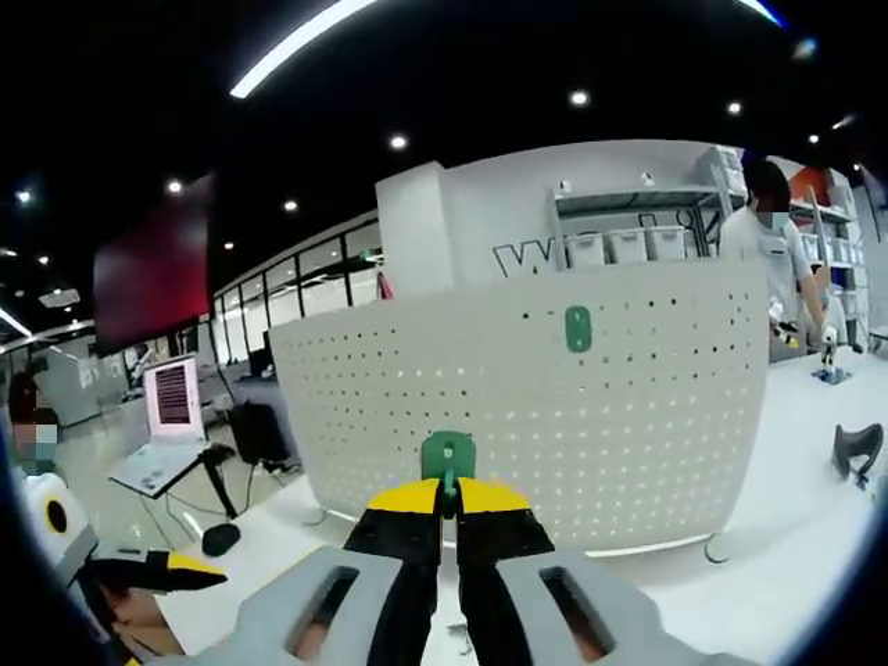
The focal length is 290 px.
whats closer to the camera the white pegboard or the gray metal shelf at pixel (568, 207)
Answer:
The white pegboard
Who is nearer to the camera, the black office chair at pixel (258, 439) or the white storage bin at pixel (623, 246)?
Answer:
The white storage bin
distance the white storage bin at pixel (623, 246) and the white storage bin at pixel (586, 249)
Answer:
0.291 metres
